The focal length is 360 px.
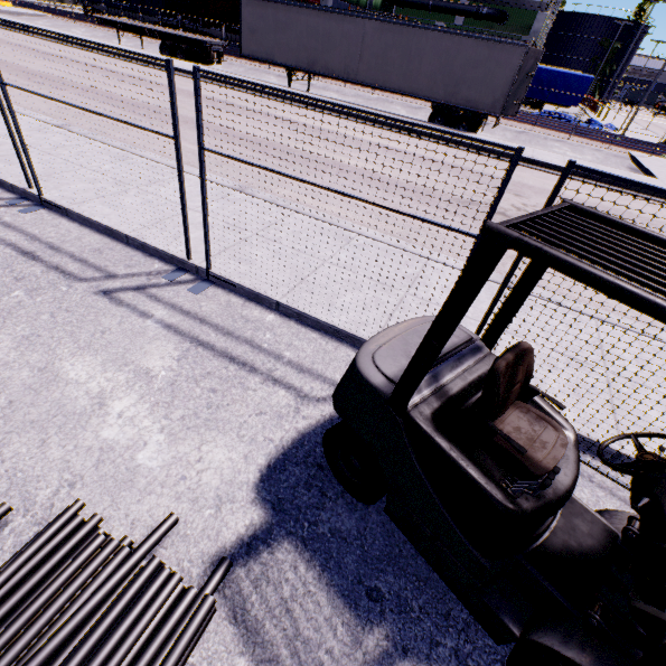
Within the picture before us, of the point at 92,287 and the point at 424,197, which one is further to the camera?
the point at 424,197

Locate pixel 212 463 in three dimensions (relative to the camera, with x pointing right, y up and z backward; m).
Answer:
(-0.95, -1.02, -2.78)

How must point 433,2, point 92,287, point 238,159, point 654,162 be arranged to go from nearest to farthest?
point 238,159
point 92,287
point 654,162
point 433,2

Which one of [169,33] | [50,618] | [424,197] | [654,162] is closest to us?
[50,618]

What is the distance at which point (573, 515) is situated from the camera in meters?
2.23

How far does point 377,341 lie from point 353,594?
5.30 ft

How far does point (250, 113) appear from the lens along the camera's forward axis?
1368cm

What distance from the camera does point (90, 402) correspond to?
9.83 ft

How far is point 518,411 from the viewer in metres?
2.20

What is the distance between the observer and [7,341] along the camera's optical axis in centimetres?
333

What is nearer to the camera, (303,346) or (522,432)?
(522,432)

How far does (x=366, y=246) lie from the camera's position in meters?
5.81

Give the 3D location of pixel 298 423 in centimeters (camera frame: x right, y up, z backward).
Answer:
(-32, -81, -319)

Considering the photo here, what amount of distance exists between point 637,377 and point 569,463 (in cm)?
315

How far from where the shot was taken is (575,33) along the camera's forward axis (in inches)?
2581

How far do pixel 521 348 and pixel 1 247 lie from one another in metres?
5.89

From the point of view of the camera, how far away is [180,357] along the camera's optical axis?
3.55m

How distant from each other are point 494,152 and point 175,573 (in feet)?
55.2

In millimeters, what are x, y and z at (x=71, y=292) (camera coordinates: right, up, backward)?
(-2996, 460, -4005)

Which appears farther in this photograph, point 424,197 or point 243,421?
point 424,197

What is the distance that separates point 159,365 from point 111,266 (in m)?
1.96

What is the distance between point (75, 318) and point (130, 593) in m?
2.86

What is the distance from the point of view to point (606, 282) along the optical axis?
1.20 metres
